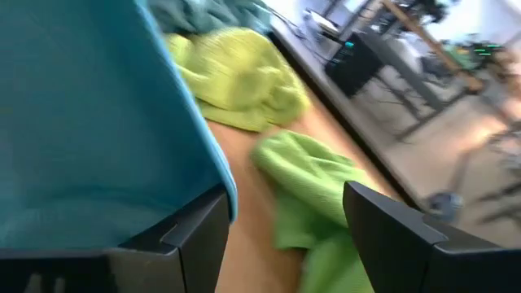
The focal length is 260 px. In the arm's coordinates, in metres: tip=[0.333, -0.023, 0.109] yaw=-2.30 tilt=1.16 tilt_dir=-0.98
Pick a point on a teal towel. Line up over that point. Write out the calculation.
Teal towel: at (194, 16)
Where the gripper would land: (193, 273)
Error right in the picture ≈ -0.068 m
Error up in the picture ≈ 0.293 m
Picture right, in the arm's axes = (cos(yaw), sin(yaw)) = (cos(-2.30), sin(-2.30)) = (-0.666, -0.746)
Picture up, in the arm's axes = (-sin(yaw), cos(yaw)) = (0.746, -0.666)
Move = error right · picture right + error up · picture up = -0.068 · (-0.666, -0.746) + 0.293 · (0.746, -0.666) = (0.264, -0.144) m
Target = tip + move = (0.333, -0.023) + (0.264, -0.144) = (0.597, -0.167) m
Distance to move = √(0.264² + (-0.144)²) = 0.301 m
Already lined up (within 0.02 m)? 0.301 ≥ 0.02, so no
